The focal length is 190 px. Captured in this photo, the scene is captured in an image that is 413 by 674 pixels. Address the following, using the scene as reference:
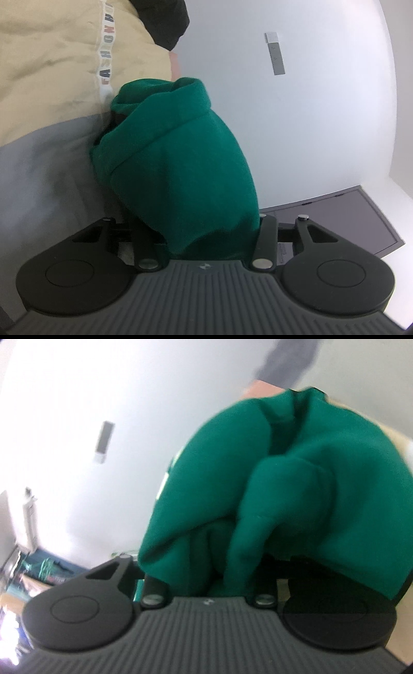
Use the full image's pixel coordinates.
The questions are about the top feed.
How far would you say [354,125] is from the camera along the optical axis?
144.3cm

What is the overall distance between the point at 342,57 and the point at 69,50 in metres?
1.862

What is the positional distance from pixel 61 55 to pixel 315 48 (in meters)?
1.702

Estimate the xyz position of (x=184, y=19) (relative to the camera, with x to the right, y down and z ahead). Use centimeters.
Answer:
(-5.6, -34.5, 37.9)

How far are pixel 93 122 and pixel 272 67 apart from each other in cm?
148.0

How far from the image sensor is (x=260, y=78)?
4.526 feet

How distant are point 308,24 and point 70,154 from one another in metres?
1.754

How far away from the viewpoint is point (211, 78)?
141.2cm

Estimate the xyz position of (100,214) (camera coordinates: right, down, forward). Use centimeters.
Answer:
(-10.9, 5.6, 16.9)

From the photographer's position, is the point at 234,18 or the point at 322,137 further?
the point at 322,137

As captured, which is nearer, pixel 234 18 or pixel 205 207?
pixel 205 207

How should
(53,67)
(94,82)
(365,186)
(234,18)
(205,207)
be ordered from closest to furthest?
(205,207), (53,67), (94,82), (234,18), (365,186)

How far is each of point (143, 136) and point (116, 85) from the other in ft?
0.687

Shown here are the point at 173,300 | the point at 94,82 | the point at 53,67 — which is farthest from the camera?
the point at 94,82

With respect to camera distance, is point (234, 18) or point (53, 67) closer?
point (53, 67)

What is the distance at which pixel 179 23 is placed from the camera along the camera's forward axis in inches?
14.51

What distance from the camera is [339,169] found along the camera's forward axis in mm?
1652

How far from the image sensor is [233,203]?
3.30 inches

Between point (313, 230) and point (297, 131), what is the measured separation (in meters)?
1.648

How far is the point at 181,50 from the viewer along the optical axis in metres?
1.330

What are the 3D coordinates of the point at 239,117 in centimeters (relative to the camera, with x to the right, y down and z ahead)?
(26.0, -33.9, 153.3)

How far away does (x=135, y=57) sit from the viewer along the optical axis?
285 mm

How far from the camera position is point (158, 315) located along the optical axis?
3.7 cm
